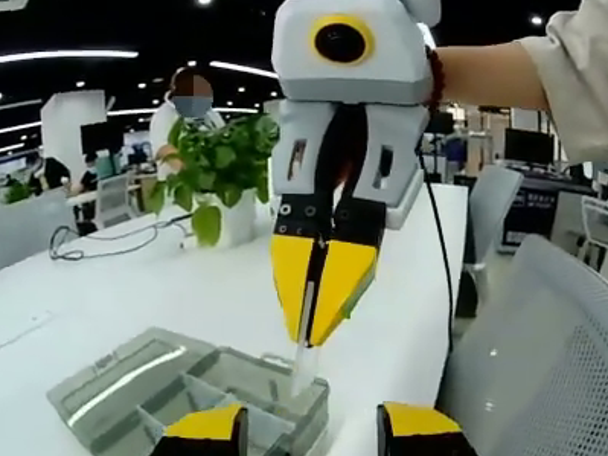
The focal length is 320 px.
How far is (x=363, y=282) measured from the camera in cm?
13.3

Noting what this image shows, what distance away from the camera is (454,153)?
15.583 feet

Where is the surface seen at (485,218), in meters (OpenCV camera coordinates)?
(0.770, -0.057, 1.220)

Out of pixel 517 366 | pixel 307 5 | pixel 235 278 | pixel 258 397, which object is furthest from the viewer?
pixel 235 278

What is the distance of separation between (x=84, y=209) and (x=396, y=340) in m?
3.309

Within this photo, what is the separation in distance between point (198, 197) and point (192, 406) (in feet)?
1.688

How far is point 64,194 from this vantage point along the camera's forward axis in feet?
3.272

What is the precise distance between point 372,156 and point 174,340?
28.2cm

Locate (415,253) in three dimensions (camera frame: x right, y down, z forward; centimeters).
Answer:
(22.8, 5.0, 63.0)

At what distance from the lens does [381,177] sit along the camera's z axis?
0.148 m

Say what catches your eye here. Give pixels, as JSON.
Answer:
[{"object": "beige sleeve", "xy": [607, 38]}, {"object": "small clear divider", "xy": [302, 363]}]

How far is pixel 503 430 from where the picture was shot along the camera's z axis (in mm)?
151

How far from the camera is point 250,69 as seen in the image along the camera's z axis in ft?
17.459

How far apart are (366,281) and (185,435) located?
3.68 inches

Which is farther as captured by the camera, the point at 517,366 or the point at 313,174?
the point at 517,366

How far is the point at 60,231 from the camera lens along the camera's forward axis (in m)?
0.766

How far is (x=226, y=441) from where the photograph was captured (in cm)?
7.4

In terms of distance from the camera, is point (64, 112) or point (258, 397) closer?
point (258, 397)
